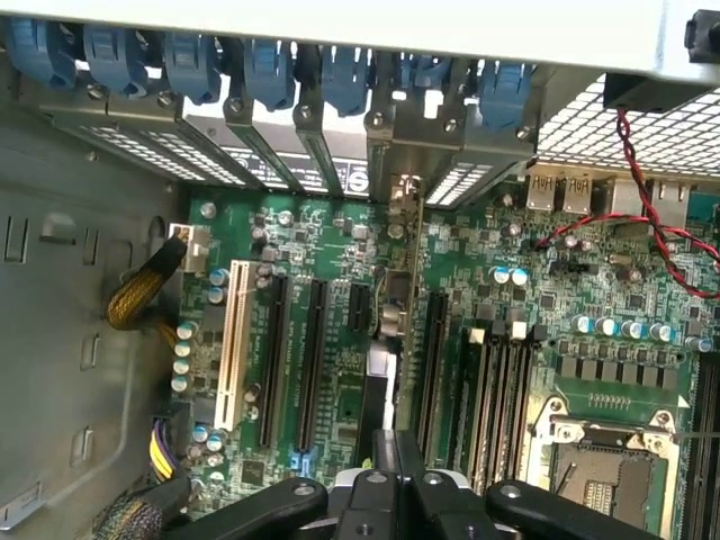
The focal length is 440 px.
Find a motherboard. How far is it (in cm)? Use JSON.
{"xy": [543, 366], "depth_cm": 23.2}
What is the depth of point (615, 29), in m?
0.082
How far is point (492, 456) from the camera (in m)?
0.229
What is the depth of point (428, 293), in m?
0.233
